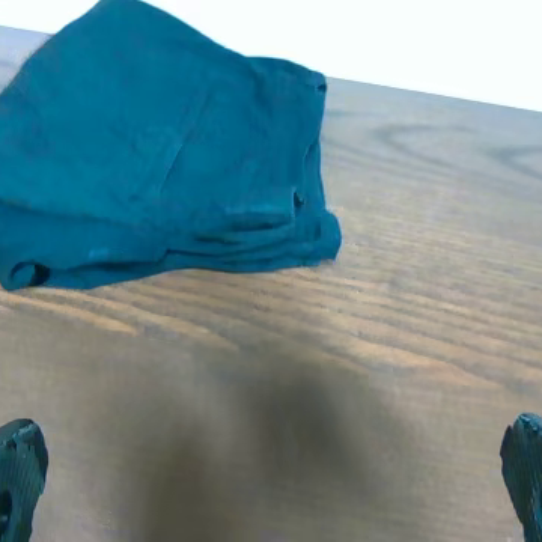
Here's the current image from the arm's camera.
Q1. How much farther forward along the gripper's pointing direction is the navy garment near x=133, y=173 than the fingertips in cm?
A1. 26cm

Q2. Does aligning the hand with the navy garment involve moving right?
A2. Nope

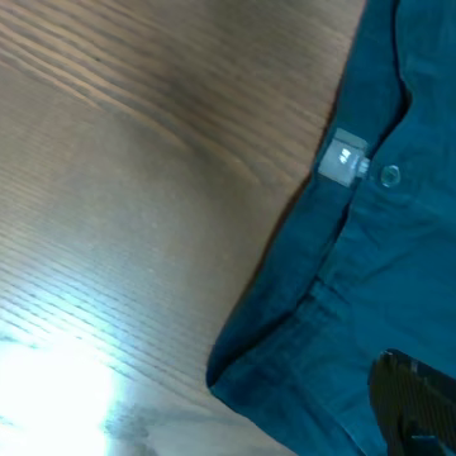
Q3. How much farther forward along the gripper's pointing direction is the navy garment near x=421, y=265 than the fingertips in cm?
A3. 23cm

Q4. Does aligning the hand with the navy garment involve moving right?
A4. Yep

